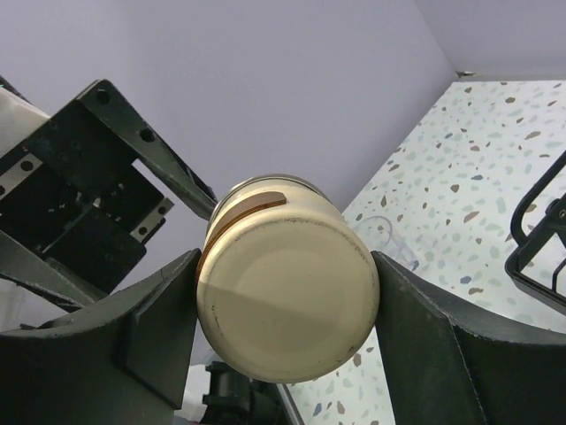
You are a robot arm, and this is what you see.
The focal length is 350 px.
(1) What distance separates the spot at (x=458, y=153) from the camera?
Solution: 25.4 inches.
(2) From the camera, how far is the spot at (x=30, y=312)?
Solution: 25.1 inches.
(3) In three-dimensional space, how far apart are the spot at (x=87, y=381) and the spot at (x=458, y=153)?
Solution: 27.4 inches.
(4) Between the spot at (x=85, y=184) and the spot at (x=464, y=146), what's closest to the camera?
Solution: The spot at (x=85, y=184).
